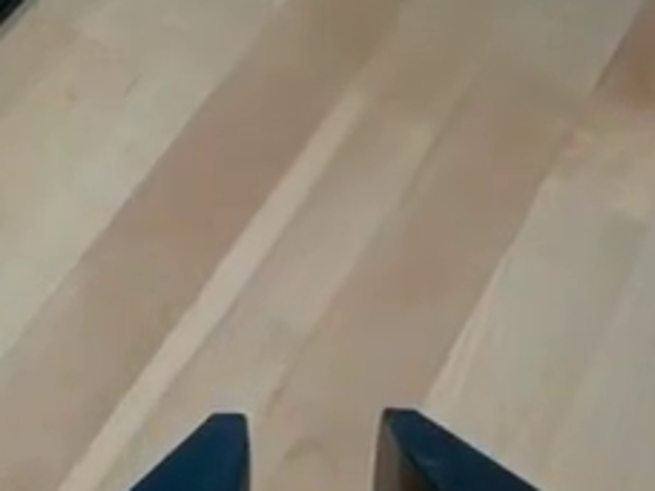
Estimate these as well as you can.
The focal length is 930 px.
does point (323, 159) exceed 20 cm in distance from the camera Yes.
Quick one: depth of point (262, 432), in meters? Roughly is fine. Approx. 0.34 m.
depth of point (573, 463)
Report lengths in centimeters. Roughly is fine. Approx. 35 cm.
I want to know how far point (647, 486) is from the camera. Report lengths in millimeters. Approx. 352 mm.
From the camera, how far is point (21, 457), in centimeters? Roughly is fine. Approx. 32 cm.
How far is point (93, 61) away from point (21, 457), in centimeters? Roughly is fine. Approx. 18 cm.
